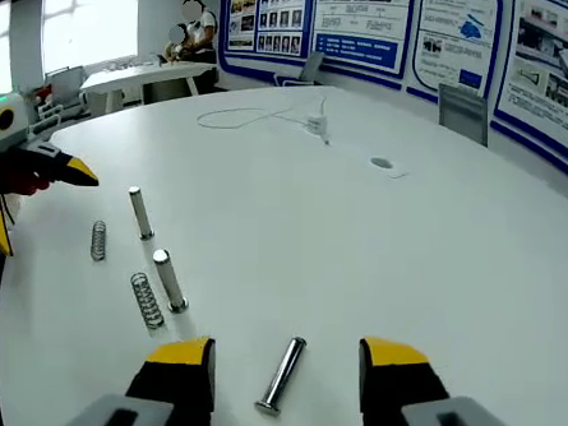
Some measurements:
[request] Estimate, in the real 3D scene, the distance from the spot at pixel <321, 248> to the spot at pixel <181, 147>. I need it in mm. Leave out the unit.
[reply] 331
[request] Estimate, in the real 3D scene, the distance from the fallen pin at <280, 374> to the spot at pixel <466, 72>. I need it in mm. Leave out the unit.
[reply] 2159
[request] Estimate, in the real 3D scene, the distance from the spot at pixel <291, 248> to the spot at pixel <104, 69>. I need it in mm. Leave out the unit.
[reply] 4397
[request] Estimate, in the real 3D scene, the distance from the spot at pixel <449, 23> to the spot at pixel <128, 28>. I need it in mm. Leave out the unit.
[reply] 4228
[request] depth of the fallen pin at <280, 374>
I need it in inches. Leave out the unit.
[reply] 6.1
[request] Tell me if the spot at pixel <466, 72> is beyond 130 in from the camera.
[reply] No
